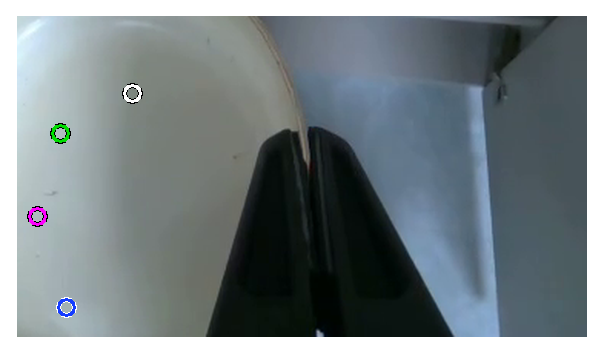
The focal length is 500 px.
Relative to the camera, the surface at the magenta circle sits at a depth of 7 inches.
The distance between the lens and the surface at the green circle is 7 inches.
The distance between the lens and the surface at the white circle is 7 inches.
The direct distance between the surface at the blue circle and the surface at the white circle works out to 3 inches.
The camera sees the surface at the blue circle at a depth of 7 inches.
